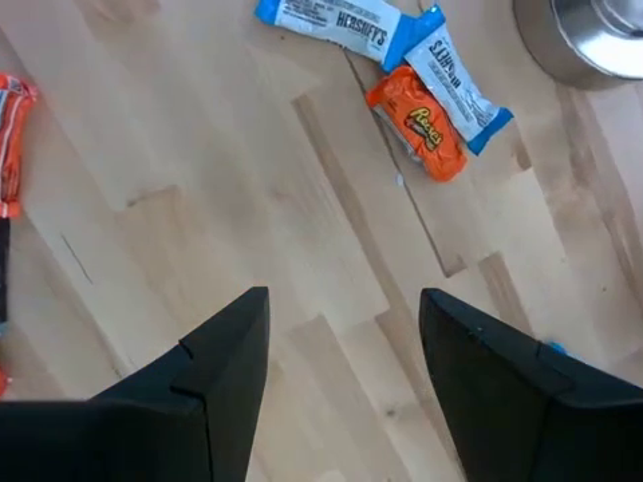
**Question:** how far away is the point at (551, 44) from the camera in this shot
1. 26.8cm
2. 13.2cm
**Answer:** 1

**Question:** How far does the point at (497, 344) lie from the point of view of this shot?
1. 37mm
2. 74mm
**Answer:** 2

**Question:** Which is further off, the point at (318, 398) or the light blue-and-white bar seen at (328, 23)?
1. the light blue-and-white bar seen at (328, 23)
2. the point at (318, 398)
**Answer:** 2

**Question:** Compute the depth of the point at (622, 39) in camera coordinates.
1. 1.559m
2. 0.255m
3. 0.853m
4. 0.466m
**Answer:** 2

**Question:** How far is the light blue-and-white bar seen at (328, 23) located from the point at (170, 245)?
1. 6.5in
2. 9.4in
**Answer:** 1

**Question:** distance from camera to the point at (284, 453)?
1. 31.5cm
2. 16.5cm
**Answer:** 1

